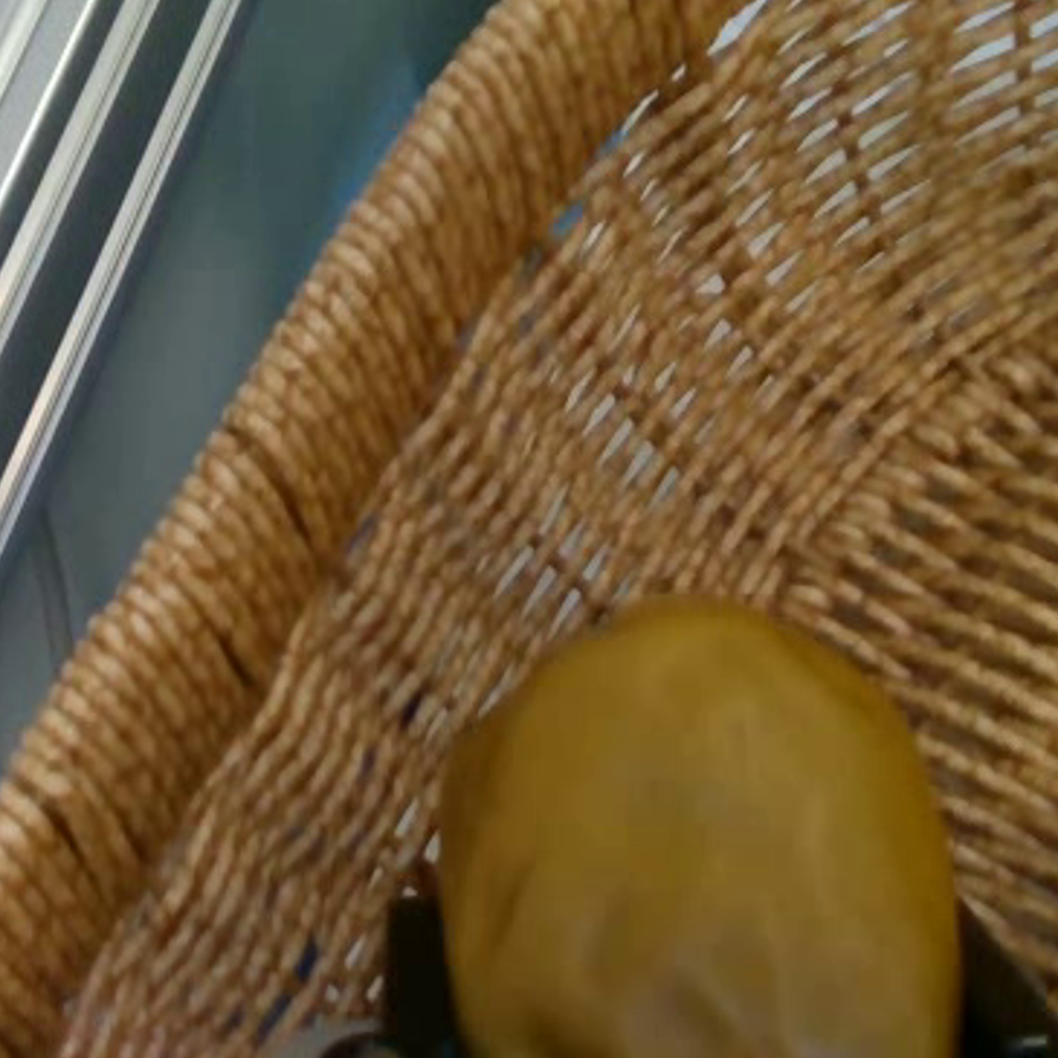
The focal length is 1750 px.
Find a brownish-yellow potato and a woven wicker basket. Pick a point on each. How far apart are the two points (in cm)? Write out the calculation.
Brownish-yellow potato: pixel (702, 905), depth ≈ 14.7 cm
Woven wicker basket: pixel (862, 323), depth ≈ 23.6 cm
Difference in the image plane ≈ 7.7 cm
Depth difference = 23.6 - 14.7 = 8.9 cm
Distance = √(difference in the image plane² + depth difference²) = √(7.7² + 8.9²) = 11.8 cm
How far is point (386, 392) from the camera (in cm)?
19.6
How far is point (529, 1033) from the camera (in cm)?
15.1
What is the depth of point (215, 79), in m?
0.419
